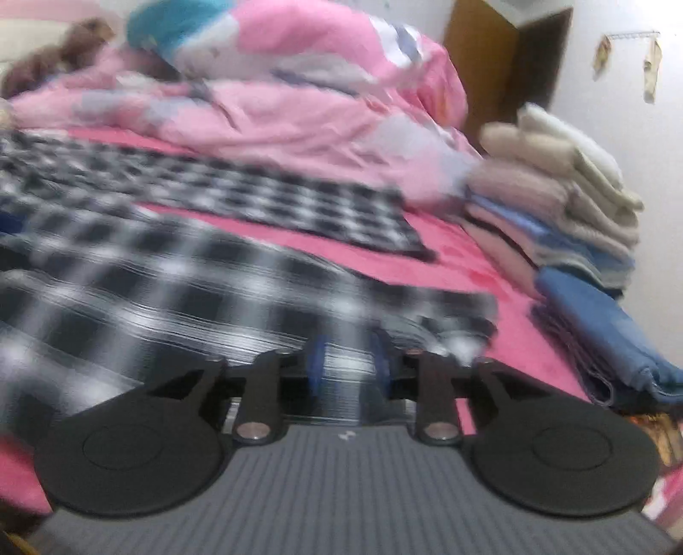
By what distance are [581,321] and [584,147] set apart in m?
0.241

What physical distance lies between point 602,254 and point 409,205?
1.088 ft

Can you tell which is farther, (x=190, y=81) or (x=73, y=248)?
(x=190, y=81)

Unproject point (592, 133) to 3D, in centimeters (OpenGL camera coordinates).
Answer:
(130.4, 71.8, -121.3)

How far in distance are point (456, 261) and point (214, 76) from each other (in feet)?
2.504

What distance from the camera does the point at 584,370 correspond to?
0.736 feet

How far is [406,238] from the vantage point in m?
0.410

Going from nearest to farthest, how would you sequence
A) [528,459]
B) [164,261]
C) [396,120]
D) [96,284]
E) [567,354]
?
[528,459], [96,284], [164,261], [567,354], [396,120]

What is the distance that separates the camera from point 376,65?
2.132ft

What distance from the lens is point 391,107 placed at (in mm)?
601

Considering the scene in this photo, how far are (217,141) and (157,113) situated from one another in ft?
0.796

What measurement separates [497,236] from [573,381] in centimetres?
29.1

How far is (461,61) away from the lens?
2.076 metres

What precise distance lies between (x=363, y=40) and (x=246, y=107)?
0.329m

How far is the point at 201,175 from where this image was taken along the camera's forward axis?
0.437 meters

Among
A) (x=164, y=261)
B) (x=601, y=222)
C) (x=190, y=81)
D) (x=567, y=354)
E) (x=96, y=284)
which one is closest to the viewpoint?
(x=96, y=284)

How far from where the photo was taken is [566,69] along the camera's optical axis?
141.1 centimetres

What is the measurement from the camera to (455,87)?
806 millimetres

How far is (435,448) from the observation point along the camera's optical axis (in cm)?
5.4

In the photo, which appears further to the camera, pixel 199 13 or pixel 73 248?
pixel 199 13

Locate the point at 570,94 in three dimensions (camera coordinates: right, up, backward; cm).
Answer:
(137.3, 106.7, -139.3)

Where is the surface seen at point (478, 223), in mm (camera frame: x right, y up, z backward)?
(233, 80, -534)

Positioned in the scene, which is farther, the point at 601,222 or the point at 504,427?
the point at 601,222
